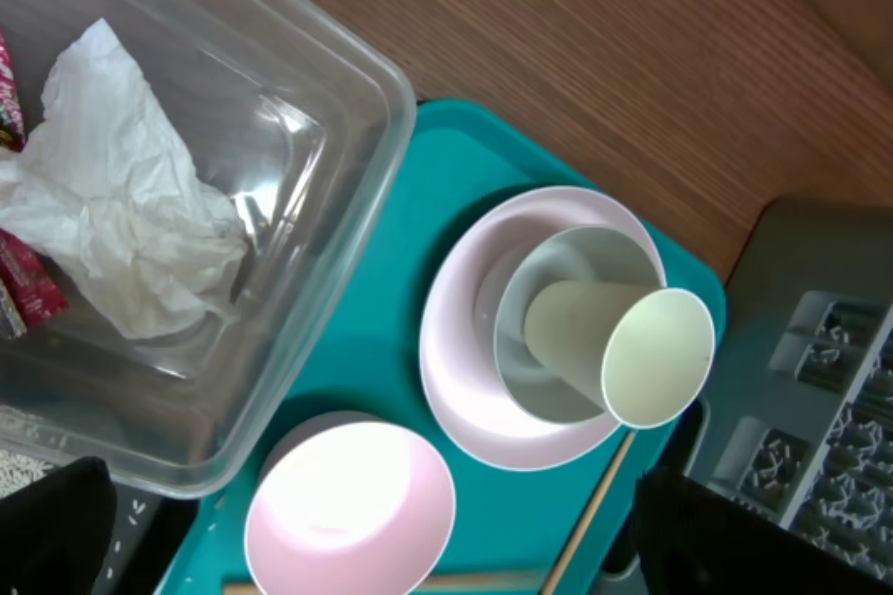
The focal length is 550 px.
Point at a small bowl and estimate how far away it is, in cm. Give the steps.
Location: (353, 502)
Edge pixels: (253, 503), (454, 503)
Size in the image = 454 - 253 = 201 px
Physical size: about 11.6 cm
Depth = focal length * physical size / size in the image = 550 * 11.6 / 201 = 31.7 cm
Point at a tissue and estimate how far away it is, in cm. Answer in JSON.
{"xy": [101, 196], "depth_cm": 24.0}
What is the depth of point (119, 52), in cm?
24.0
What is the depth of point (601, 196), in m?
0.345
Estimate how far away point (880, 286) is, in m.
0.336
